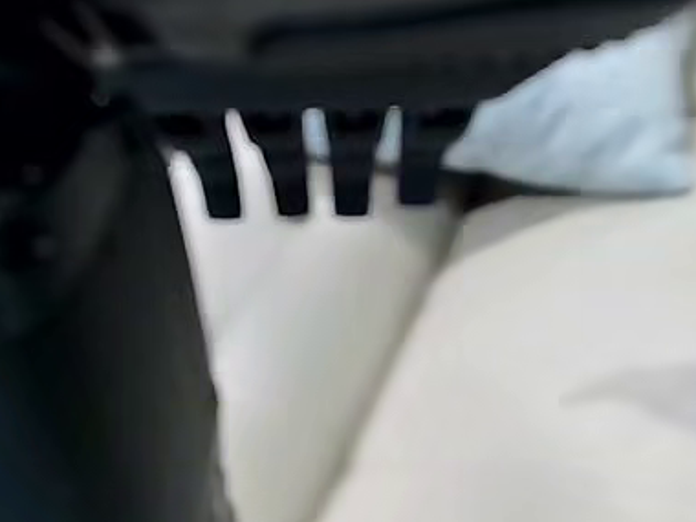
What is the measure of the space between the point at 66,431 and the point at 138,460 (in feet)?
0.045

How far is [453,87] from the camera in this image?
0.067m

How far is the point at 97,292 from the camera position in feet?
0.225

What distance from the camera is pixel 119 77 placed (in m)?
0.060

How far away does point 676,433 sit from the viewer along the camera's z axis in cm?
32.1

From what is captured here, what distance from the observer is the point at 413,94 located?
0.068 m

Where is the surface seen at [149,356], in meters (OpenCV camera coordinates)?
(-0.028, 0.013, 0.079)

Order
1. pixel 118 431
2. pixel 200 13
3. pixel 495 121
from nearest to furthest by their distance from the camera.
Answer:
pixel 200 13
pixel 118 431
pixel 495 121

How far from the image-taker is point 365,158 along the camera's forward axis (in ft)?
0.344

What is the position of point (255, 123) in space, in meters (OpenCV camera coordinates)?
(-0.015, -0.023, 0.090)

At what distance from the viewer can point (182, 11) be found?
1.99 inches

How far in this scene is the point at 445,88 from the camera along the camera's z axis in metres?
0.067

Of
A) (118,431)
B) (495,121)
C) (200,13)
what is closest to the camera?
(200,13)

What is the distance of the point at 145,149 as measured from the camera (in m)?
0.071

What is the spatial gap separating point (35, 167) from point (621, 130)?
0.535 meters

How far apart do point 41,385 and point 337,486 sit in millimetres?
489

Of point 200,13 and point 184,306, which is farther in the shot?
point 184,306

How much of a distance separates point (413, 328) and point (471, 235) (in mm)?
136

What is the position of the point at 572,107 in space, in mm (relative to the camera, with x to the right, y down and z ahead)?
(212, -146, 514)

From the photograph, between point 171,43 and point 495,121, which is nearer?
point 171,43

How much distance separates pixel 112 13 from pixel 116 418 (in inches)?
2.06

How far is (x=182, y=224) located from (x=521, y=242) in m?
0.522
